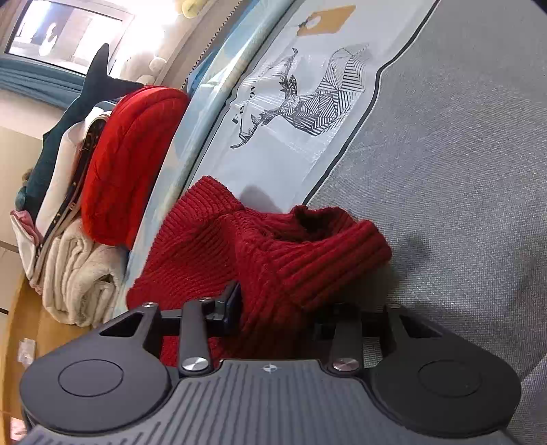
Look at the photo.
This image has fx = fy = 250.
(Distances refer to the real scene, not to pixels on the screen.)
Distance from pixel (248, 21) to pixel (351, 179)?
They're about 65.8 centimeters apart.
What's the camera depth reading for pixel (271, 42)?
That's 39.6 centimeters.
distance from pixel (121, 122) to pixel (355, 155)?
Looks like 70.0 centimeters.
